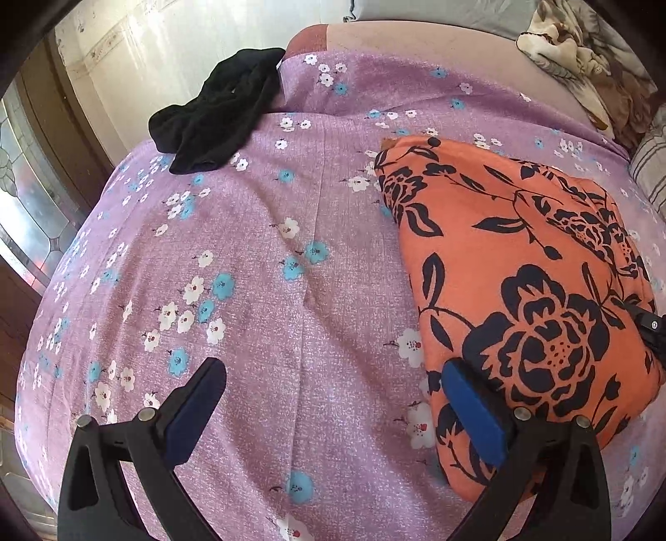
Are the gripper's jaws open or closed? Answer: Open
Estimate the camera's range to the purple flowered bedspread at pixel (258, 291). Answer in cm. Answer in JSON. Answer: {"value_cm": 18.6}
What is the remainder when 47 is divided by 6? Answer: The remainder is 5.
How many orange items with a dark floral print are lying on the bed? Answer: Just one
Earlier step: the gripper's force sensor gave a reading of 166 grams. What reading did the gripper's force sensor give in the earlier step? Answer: The force sensor gave a reading of 166 grams.
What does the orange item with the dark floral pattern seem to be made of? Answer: It seems to be made of fabric.
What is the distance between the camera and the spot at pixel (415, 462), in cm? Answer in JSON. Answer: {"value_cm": 10.6}
